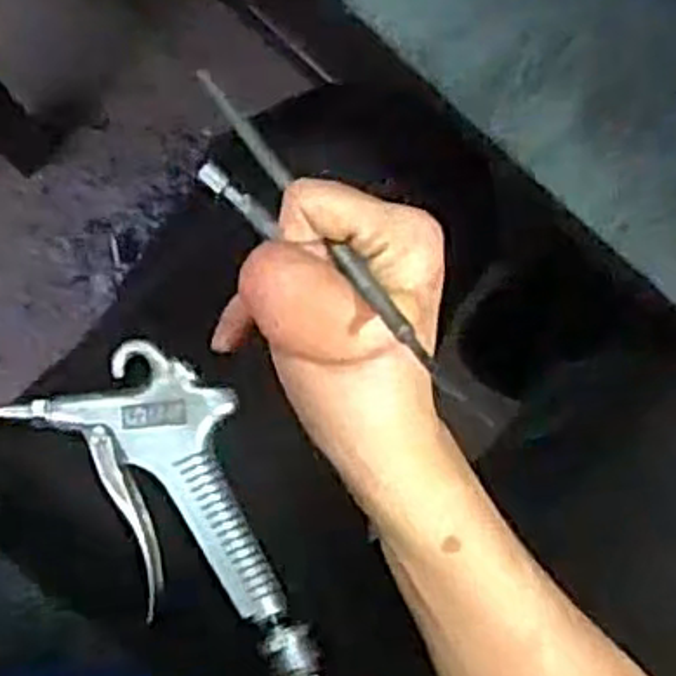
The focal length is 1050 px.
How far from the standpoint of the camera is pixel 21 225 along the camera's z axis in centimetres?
90.4

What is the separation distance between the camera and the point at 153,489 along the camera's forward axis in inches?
17.21

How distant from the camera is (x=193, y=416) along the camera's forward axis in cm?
43.3

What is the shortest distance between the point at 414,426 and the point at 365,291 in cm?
5.1

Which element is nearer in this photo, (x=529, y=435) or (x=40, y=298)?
(x=529, y=435)

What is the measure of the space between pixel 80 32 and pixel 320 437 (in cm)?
66.1

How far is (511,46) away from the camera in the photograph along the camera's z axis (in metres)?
0.352

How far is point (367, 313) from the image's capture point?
332 mm

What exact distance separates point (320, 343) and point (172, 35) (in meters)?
0.636

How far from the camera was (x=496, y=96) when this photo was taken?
0.351 m

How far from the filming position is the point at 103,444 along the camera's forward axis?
436mm

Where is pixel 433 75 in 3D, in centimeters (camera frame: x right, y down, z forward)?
(3.2, -8.8, 35.2)

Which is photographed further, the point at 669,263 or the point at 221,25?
the point at 221,25

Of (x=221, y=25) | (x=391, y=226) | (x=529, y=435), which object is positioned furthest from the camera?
(x=221, y=25)

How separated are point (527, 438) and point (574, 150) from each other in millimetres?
133

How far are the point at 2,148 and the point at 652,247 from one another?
2.253 ft

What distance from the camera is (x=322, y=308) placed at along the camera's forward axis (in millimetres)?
331

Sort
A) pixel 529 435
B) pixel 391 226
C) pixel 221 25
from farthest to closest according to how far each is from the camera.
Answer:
1. pixel 221 25
2. pixel 529 435
3. pixel 391 226

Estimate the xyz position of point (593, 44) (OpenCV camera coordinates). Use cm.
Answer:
(8.6, -9.9, 35.5)

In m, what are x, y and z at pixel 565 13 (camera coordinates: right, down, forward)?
(0.077, -0.110, 0.354)

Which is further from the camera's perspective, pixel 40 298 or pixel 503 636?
pixel 40 298

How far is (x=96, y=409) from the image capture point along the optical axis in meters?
0.439

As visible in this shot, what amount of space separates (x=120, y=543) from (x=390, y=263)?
0.176 metres
